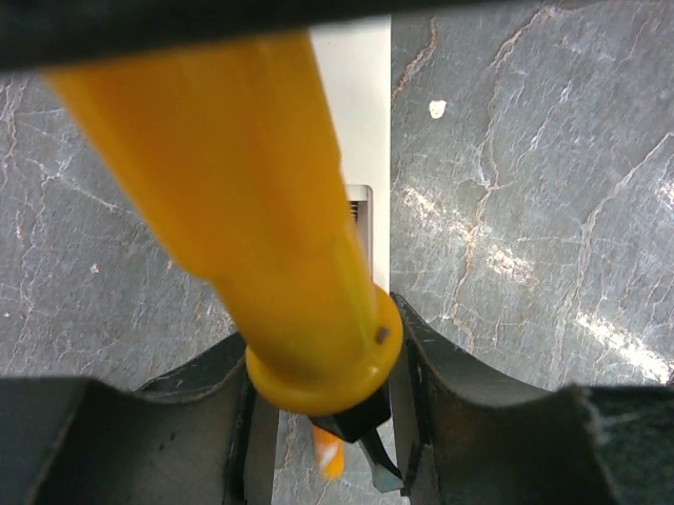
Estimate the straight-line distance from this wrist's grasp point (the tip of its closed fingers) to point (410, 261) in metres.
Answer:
0.03

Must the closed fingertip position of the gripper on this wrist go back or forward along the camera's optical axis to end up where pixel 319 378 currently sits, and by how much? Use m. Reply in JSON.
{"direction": "back", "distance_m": 0.077}

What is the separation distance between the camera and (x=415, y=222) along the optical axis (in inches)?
6.10

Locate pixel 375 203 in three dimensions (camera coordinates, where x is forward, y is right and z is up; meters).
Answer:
(0.134, 0.010, 0.016)

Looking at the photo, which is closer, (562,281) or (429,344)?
(429,344)

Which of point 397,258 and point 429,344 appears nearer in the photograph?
point 429,344

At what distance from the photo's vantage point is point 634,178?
0.16 metres

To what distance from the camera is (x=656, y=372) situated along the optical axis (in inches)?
6.79

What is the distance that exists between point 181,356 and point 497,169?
0.14 metres

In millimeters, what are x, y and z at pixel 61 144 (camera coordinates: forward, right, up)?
(139, -96, 37)

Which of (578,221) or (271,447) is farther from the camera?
(578,221)

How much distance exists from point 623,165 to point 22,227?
22.4cm

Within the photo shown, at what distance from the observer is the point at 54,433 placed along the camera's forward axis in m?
0.03

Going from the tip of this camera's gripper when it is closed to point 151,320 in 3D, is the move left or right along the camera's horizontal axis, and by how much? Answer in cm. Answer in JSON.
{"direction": "left", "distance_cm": 6.7}

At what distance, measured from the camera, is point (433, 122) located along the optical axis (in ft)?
0.50

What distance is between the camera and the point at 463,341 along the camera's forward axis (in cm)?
16.2

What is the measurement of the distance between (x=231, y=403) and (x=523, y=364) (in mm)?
135

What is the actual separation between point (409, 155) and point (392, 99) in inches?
0.83

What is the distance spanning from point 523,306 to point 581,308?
25 millimetres

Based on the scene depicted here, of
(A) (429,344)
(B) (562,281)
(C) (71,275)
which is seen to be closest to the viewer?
(A) (429,344)

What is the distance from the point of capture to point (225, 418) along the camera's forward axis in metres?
0.07

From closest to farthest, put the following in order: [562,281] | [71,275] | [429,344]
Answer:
[429,344]
[71,275]
[562,281]

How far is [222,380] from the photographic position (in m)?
0.08

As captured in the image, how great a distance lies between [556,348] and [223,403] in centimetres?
14.8

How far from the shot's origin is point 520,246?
0.16m

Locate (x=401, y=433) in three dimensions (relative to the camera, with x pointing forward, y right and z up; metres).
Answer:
(0.103, 0.015, -0.045)

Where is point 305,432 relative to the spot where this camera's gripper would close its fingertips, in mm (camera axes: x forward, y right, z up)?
(9, -12, -50)
